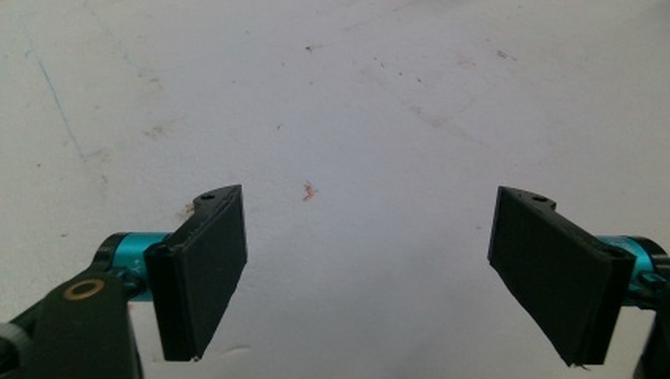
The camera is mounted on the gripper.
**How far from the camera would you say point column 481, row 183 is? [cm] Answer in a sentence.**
In this image, the depth of point column 481, row 183 is roughly 18.5 centimetres.

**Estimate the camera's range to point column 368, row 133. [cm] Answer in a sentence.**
Point column 368, row 133 is at a depth of 20.9 centimetres.

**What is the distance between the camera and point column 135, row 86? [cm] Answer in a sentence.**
From where the picture was taken, point column 135, row 86 is about 24.0 centimetres away.

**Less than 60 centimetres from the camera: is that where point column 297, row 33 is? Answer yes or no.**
Yes

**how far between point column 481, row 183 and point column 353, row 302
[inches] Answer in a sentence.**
The distance from point column 481, row 183 to point column 353, row 302 is 3.8 inches.

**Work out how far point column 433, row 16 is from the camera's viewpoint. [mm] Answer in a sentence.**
The camera is separated from point column 433, row 16 by 293 millimetres.

